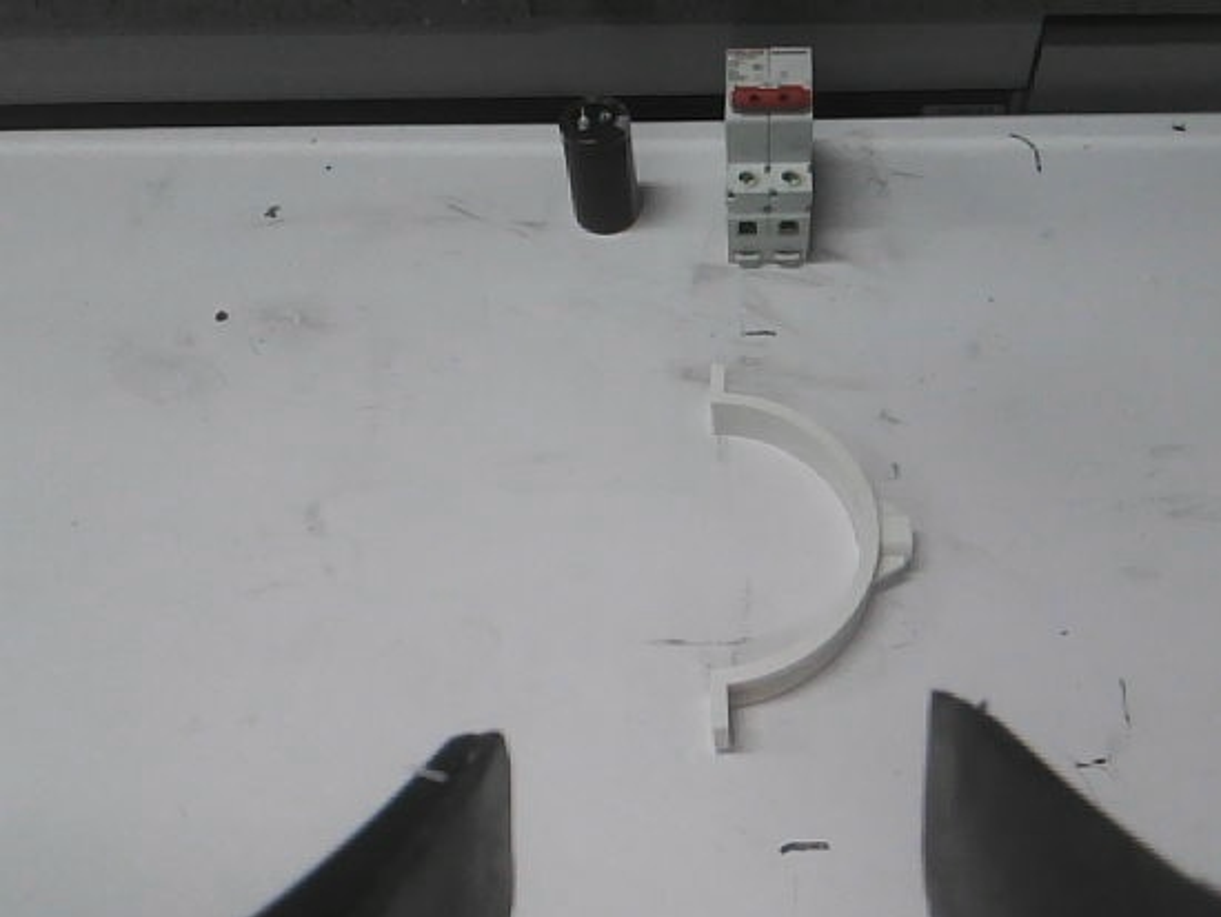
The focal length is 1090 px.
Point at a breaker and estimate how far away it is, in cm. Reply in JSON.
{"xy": [767, 78], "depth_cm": 44.2}
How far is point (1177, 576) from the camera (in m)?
0.393
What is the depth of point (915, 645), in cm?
38.5
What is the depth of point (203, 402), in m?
0.453
